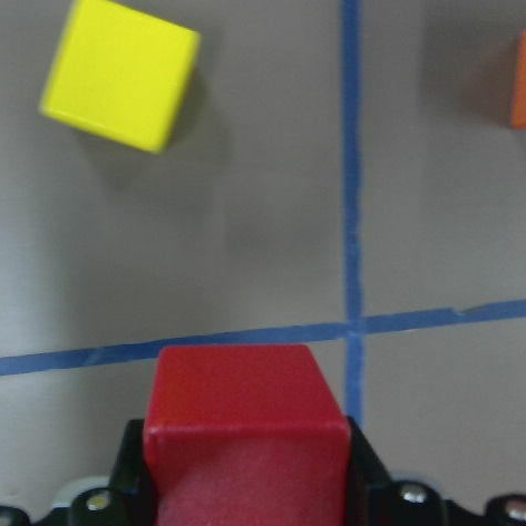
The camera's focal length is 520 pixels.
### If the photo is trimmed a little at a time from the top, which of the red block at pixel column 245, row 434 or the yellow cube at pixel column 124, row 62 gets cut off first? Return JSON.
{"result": "the yellow cube"}

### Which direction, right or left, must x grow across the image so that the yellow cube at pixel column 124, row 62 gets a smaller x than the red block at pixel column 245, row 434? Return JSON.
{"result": "right"}

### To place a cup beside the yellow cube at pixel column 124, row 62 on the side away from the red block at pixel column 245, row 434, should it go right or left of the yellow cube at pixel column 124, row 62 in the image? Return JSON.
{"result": "left"}

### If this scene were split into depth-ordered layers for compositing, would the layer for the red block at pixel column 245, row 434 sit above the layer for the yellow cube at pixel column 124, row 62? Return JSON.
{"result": "yes"}

